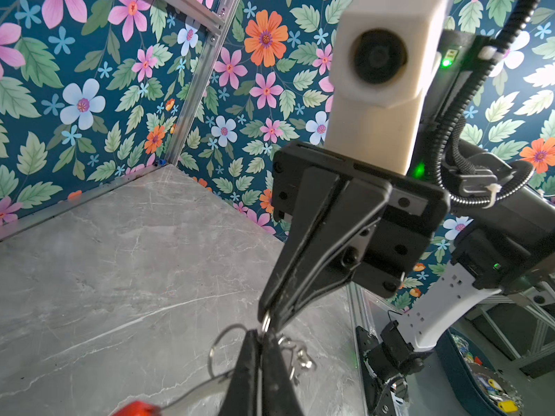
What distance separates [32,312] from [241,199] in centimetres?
59.0

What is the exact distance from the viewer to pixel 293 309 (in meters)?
0.11

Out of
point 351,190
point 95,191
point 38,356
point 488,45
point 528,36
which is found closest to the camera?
point 351,190

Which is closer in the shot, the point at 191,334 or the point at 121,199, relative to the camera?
the point at 191,334

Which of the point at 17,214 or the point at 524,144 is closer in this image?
the point at 17,214

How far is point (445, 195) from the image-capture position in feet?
0.43

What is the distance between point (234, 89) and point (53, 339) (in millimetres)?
663

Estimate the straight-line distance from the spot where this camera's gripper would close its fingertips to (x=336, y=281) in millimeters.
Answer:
67

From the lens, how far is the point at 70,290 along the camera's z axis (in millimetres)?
334

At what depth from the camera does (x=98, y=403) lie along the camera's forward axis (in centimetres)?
27.0

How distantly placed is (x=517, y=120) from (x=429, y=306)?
50.3cm

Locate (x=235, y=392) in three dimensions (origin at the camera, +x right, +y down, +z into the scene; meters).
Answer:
(-0.012, 0.048, 0.063)

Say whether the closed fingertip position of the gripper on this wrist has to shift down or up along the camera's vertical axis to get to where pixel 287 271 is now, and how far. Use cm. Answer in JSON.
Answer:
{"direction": "up", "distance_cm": 2.5}

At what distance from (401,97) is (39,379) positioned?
0.43 metres

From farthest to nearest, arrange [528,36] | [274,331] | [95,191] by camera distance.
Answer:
[528,36] → [95,191] → [274,331]

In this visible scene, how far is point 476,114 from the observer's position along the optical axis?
62.8 cm

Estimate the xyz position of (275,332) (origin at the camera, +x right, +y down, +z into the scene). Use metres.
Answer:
(-0.001, 0.045, 0.089)

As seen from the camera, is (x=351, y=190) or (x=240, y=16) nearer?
(x=351, y=190)

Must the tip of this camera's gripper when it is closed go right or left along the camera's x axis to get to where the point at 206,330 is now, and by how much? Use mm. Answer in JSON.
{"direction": "left", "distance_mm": 123}

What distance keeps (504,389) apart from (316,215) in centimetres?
103.9

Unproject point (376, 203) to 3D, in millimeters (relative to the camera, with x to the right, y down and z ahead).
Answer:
(50, -2, 123)

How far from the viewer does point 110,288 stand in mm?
370

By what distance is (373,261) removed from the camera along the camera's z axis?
154 millimetres

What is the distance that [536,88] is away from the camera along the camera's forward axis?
1.947 ft

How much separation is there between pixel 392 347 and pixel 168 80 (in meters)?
0.80

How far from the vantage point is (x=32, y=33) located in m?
0.27

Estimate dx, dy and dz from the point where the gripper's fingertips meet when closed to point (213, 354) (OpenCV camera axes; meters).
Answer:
(-0.104, 0.184, 0.299)
